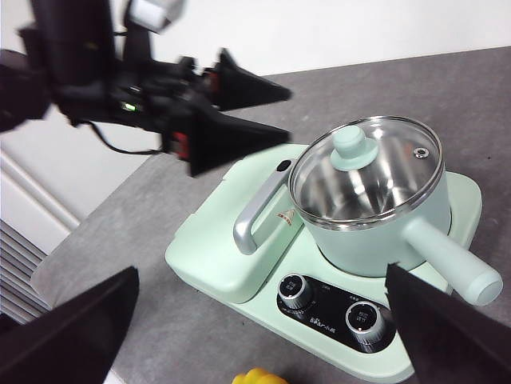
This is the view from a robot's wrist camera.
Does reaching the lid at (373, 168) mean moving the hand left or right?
That's right.
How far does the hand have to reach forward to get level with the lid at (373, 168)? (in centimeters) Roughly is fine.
The lid at (373, 168) is 24cm ahead.
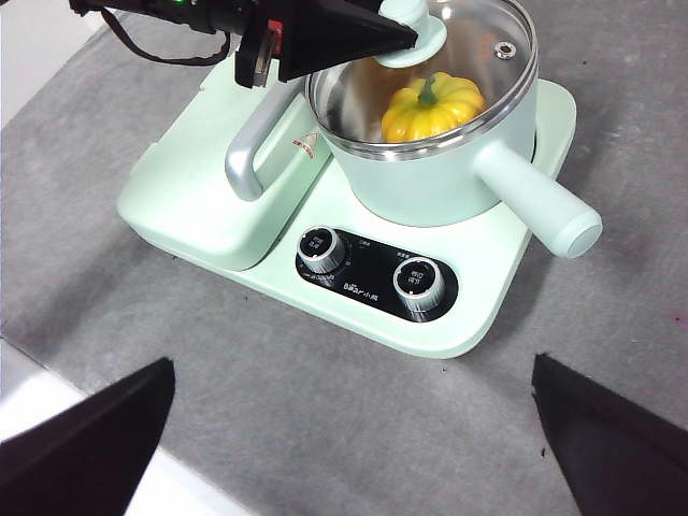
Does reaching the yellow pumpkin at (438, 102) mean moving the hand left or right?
That's right.
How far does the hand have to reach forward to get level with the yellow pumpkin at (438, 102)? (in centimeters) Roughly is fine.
The yellow pumpkin at (438, 102) is 27cm ahead.
